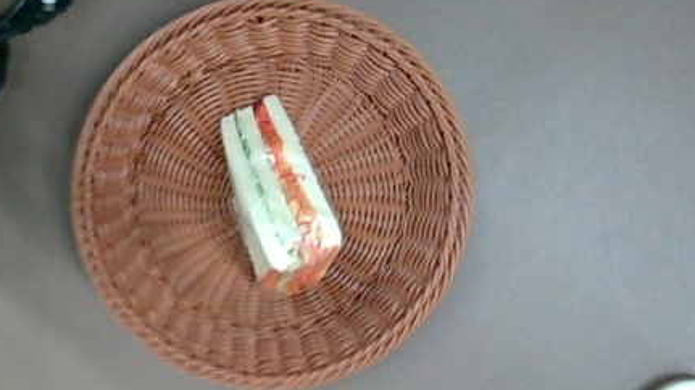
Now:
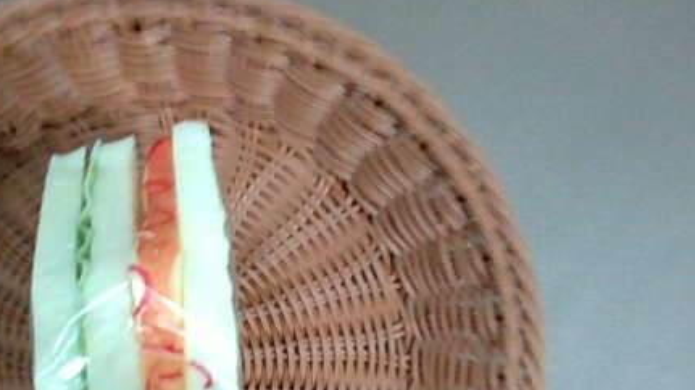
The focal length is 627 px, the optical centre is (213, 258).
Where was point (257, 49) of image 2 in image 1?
[321, 28]
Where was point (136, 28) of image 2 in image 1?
[259, 20]
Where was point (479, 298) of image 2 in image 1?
[439, 155]
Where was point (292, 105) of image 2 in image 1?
[340, 56]
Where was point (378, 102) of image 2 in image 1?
[384, 53]
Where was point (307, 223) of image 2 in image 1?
[349, 119]
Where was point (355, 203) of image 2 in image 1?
[376, 108]
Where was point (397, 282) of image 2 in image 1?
[400, 151]
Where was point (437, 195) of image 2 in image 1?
[417, 101]
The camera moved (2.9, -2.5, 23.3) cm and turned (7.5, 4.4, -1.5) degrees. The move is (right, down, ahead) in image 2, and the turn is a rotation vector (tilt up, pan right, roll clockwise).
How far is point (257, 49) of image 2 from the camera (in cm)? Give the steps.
Match in image 1: (321, 28)
Lens distortion: small
Corrected for the turn = (321, 28) rotated by (-7.5, -4.4, 1.5) degrees = (273, 121)
Parallax in y = 121 - 49 = 72 px
Pixels from centre = 121 - 258 = -137 px
Depth = (focal length · move down - pixels from centre · move ahead) / parallax = (627 · (-2.5) - (-137) · 23.3) / 72 = (-1567.5 - (-3192.1)) / 72 = 1624.6 / 72 = 22.6 cm
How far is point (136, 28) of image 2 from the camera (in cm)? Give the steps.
Match in image 1: (259, 20)
Lens distortion: small
Corrected for the turn = (259, 20) rotated by (-7.5, -4.4, 1.5) degrees = (215, 111)
Parallax in y = 111 - 28 = 83 px
Pixels from centre = 111 - 258 = -147 px
Depth = (focal length · move down - pixels from centre · move ahead) / parallax = (627 · (-2.5) - (-147) · 23.3) / 83 = (-1567.5 - (-3425.1)) / 83 = 1857.6 / 83 = 22.4 cm
